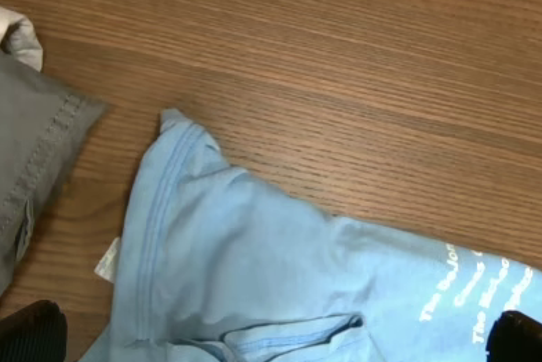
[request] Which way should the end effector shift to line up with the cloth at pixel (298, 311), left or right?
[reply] right
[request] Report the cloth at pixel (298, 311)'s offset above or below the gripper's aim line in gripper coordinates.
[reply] 0.137 m down.
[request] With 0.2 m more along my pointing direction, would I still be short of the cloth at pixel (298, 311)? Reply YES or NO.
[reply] NO.
